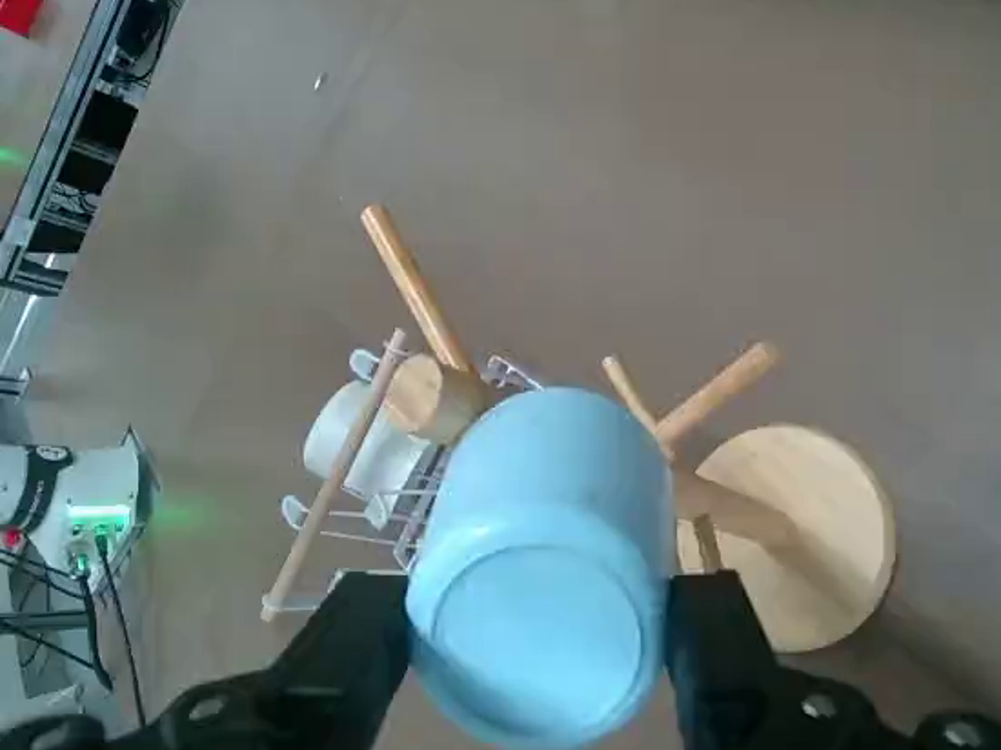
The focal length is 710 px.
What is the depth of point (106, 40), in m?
2.05
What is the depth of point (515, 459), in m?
0.13
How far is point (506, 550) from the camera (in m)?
0.12
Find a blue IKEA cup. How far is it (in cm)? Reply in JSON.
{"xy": [546, 547], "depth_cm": 11.9}
